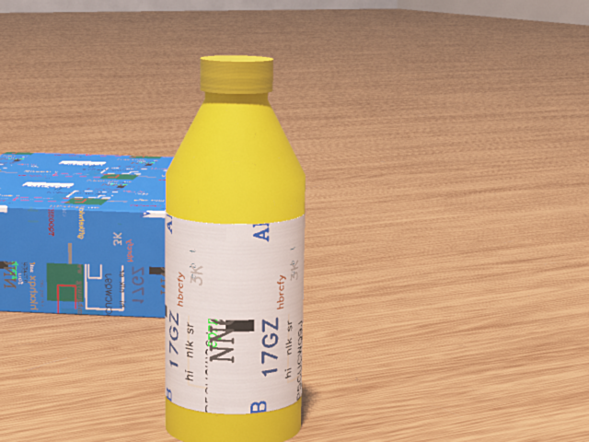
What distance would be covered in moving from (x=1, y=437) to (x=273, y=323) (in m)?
0.124

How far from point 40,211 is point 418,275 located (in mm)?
250

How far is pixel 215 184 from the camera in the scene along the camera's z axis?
58.4 centimetres

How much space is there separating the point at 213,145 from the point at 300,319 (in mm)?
83

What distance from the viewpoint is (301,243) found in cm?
60.8

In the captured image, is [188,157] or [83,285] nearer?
[188,157]

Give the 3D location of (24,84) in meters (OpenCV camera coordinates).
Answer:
(-0.376, -0.190, 2.046)

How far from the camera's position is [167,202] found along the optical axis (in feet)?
1.987

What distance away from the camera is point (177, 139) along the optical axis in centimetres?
151.8

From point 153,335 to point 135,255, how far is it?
5.2 cm

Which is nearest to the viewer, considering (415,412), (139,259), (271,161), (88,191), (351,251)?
(271,161)

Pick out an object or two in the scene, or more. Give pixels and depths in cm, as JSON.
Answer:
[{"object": "box", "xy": [83, 234], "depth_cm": 80.2}]

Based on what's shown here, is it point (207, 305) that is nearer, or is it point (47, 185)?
point (207, 305)

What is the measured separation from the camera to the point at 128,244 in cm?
80.1

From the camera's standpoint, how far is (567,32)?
3.442 m

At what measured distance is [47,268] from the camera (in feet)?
2.650

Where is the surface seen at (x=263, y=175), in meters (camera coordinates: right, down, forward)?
(-0.012, -0.018, 0.587)

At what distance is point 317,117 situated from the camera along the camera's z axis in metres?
1.727
